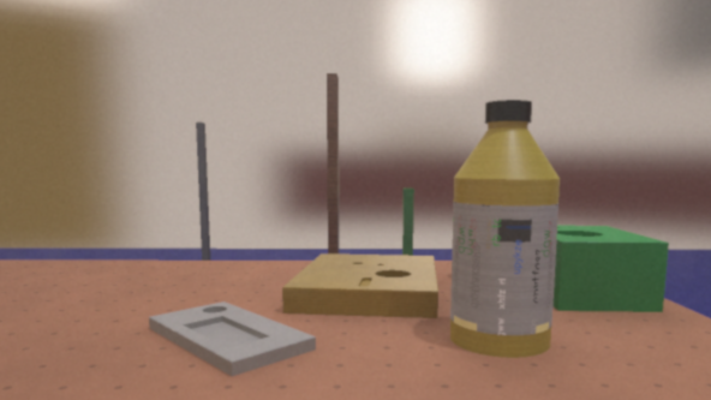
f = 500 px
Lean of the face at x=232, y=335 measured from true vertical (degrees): 90
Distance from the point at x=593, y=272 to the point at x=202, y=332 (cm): 31.4
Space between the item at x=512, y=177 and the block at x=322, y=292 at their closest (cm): 2.7
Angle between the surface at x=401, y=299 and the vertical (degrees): 0
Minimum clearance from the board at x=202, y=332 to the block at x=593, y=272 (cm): 21.5
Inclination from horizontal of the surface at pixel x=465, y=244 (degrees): 90
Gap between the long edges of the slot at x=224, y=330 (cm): 3.1
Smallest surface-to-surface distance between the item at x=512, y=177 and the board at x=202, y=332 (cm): 9.4
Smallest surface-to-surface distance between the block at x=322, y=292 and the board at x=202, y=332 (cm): 3.2
